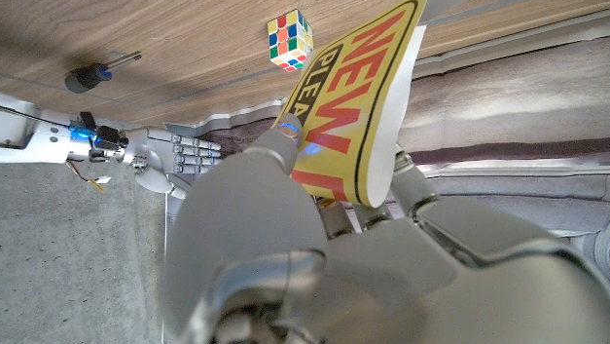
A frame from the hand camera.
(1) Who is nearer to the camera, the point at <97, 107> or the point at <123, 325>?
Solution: The point at <97, 107>
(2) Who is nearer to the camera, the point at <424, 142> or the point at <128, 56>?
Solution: The point at <128, 56>
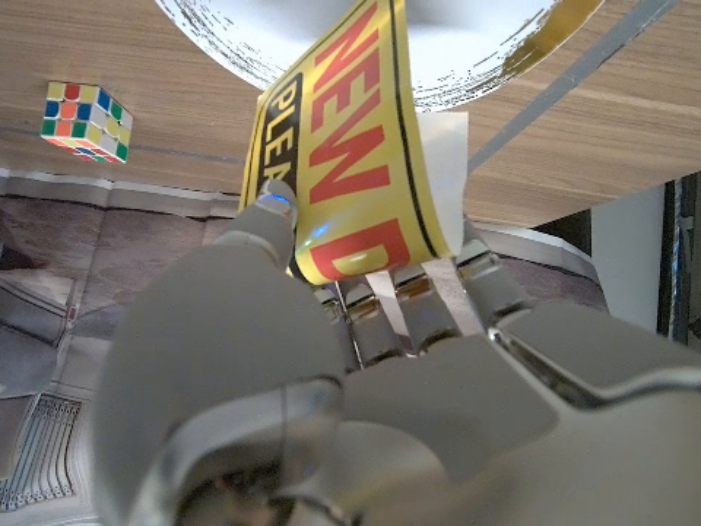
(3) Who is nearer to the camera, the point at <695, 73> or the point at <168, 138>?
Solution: The point at <695, 73>
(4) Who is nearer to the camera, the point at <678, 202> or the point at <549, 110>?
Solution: The point at <549, 110>
